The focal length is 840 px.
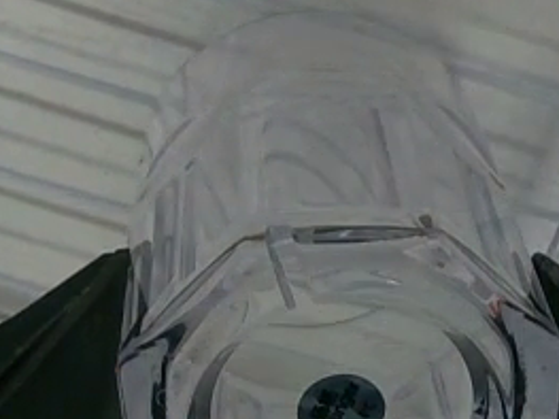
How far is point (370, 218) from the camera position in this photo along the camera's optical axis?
113 millimetres

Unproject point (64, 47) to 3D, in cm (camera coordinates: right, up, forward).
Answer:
(-5.6, 4.3, 22.2)

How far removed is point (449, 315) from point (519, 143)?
121 millimetres

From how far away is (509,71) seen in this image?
0.21 meters

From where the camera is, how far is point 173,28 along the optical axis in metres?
0.22

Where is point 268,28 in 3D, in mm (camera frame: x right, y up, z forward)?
(-3, 45, 208)

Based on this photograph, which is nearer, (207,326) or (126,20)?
(207,326)

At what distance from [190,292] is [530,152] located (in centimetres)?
13.8

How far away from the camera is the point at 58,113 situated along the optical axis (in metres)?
0.23

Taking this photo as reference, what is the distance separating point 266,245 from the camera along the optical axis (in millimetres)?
109

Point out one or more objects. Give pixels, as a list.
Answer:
- upturned clear cup [328,339]

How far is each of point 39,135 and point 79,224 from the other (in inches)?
1.14

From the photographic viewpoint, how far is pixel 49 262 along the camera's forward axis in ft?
0.83

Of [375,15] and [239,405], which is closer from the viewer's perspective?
[239,405]

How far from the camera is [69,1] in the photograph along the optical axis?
216 mm

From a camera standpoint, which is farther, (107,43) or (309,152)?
(107,43)

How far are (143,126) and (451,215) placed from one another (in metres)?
0.13

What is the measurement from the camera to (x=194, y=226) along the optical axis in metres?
0.12
